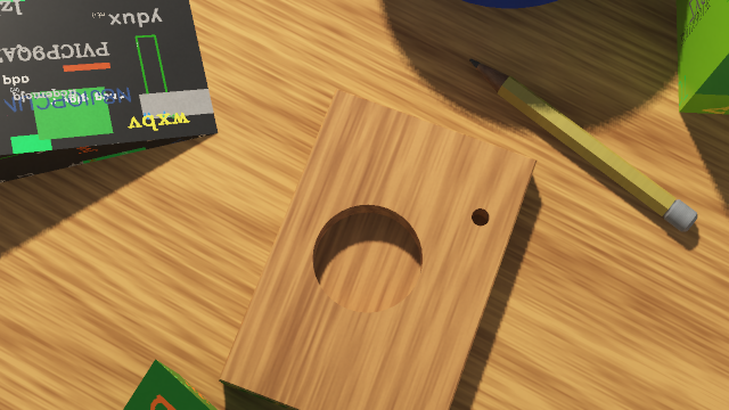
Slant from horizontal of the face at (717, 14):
90 deg
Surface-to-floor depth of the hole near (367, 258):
10 mm
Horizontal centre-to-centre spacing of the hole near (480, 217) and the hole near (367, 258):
36 mm
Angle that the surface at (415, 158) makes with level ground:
0 deg
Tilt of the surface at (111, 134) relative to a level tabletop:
21 deg
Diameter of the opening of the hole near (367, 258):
33 mm
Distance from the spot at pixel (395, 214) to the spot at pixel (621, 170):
71 mm
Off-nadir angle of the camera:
14 deg
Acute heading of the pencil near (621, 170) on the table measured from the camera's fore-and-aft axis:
52 deg
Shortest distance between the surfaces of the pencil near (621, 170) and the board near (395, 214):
12 mm
